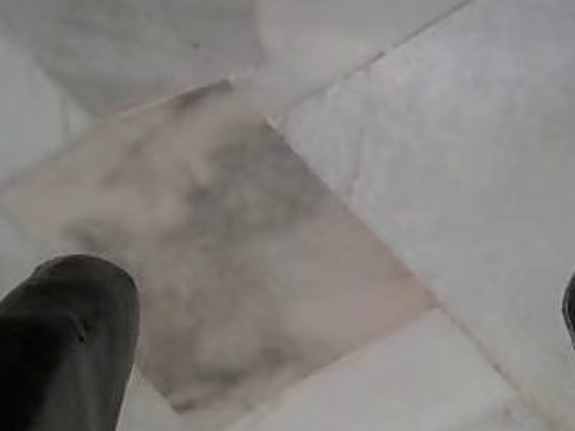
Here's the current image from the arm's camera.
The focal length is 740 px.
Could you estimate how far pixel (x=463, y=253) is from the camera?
about 0.643 m
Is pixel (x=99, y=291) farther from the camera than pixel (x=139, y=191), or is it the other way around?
pixel (x=139, y=191)
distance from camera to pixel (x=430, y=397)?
about 0.676 m
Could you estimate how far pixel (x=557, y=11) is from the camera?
about 0.585 m
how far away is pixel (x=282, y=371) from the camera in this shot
about 0.729 m
